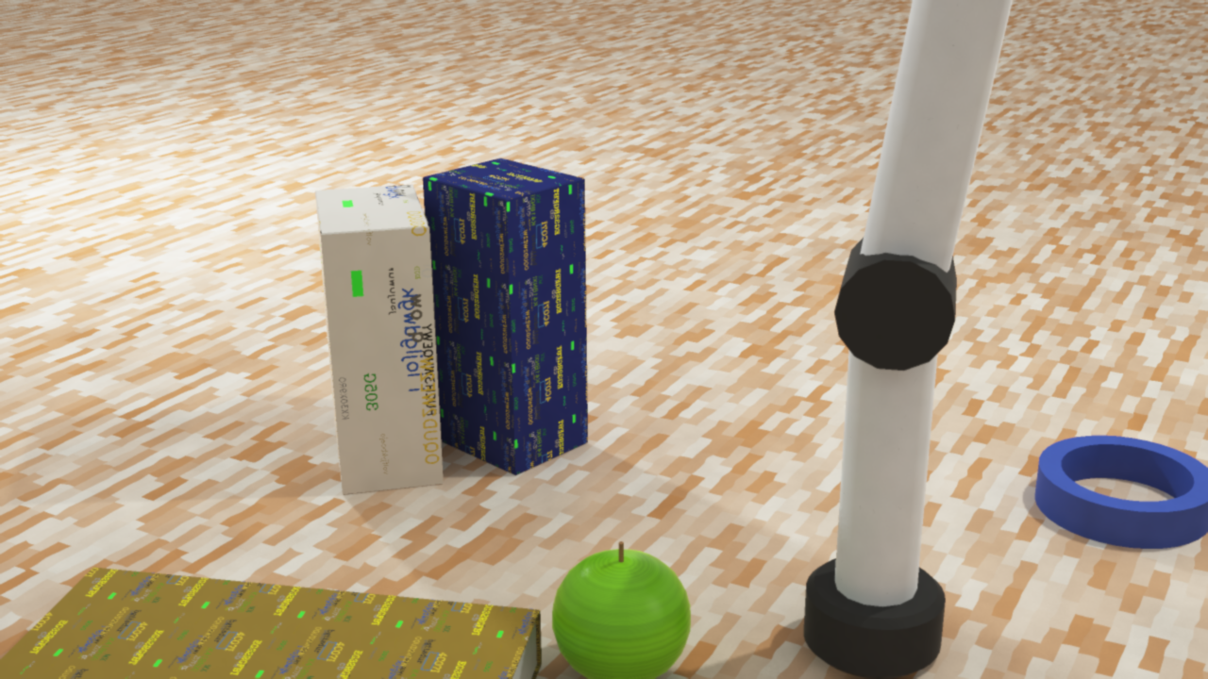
For this image, determine the depth of the spot at pixel (x=537, y=300).
0.866 m
Which has the larger distance to the camera, the spot at pixel (x=762, y=77) or the box at (x=510, y=310)?
the spot at pixel (x=762, y=77)
Does the spot at pixel (x=335, y=140) or the spot at pixel (x=395, y=267) sit farther from the camera?
the spot at pixel (x=335, y=140)
Need the farther of the spot at pixel (x=850, y=447) and the spot at pixel (x=433, y=460) from the camera.
the spot at pixel (x=433, y=460)
How far from the spot at pixel (x=762, y=77) is the box at (x=510, y=310)?
1.363 m
How long would a straight line from the spot at pixel (x=481, y=667) to the spot at pixel (x=433, y=460) be?
0.249 m
Work out how far the spot at pixel (x=850, y=447) is from the spot at pixel (x=335, y=140).
1.221 m
